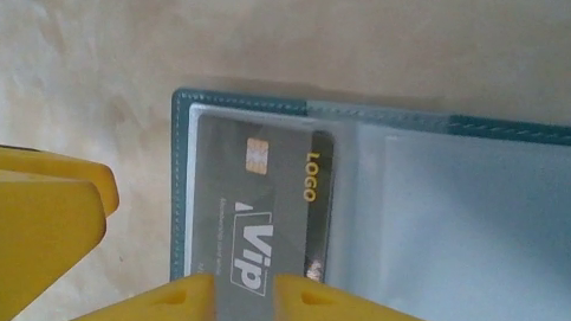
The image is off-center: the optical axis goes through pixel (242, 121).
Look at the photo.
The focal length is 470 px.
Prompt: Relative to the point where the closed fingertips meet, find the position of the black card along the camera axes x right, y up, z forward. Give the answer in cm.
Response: 0.6, 0.9, 6.3

